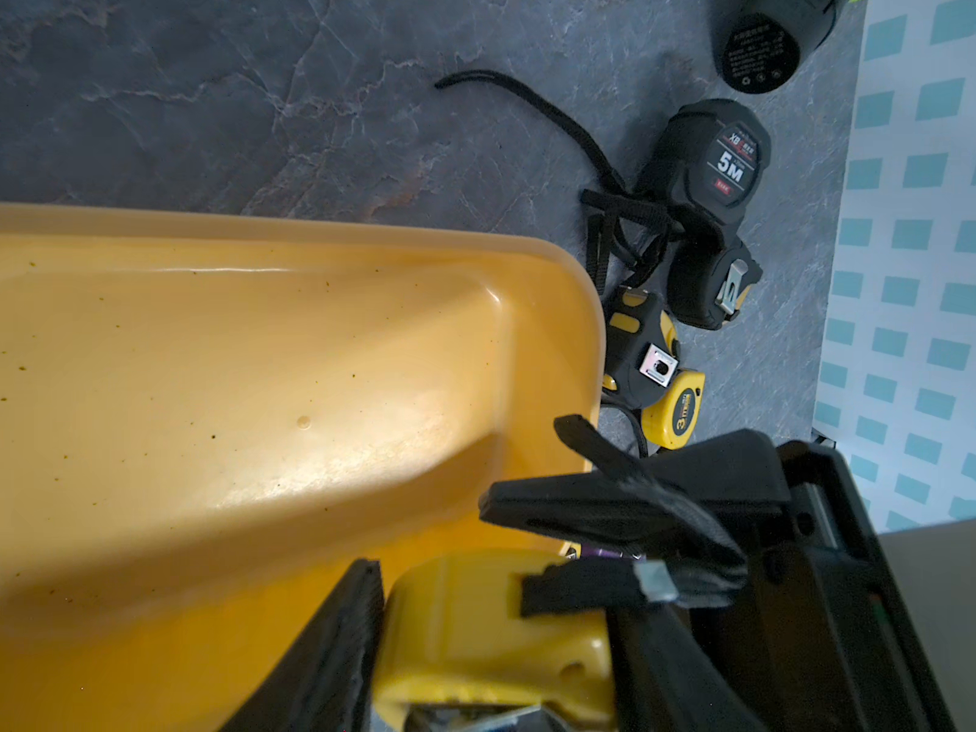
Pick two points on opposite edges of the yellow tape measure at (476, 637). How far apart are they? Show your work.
Physical size ≈ 4.1 cm
Edges: (383, 636), (607, 639)
Apparent size = sqrt((607 - 383)^2 + (639 - 636)^2) = 224 px
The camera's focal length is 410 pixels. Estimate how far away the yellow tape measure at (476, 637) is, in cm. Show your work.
Depth = focal length * physical size / apparent size = 410 * 4.1 / 224 = 7.5 cm
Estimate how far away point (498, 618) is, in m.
0.074
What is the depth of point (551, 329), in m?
0.209
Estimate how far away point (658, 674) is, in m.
0.064
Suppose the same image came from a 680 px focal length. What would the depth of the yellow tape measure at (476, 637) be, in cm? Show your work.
Depth = focal length * physical size / apparent size = 680 * 4.1 / 224 = 12.4 cm
